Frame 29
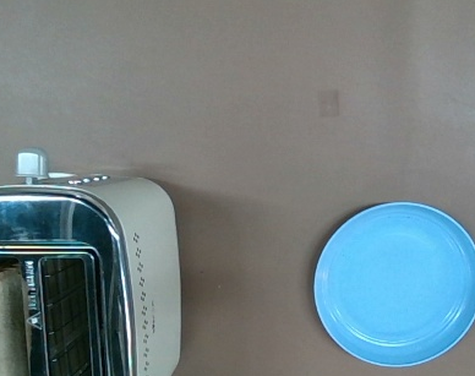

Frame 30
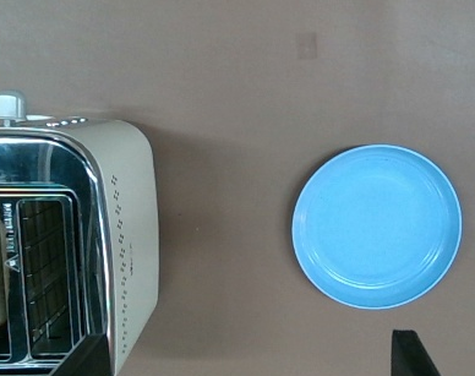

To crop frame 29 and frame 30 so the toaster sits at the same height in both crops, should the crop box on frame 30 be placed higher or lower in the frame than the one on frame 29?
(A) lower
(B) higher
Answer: B
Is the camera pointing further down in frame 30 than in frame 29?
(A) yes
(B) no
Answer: A
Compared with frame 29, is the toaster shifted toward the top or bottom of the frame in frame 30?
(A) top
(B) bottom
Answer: A
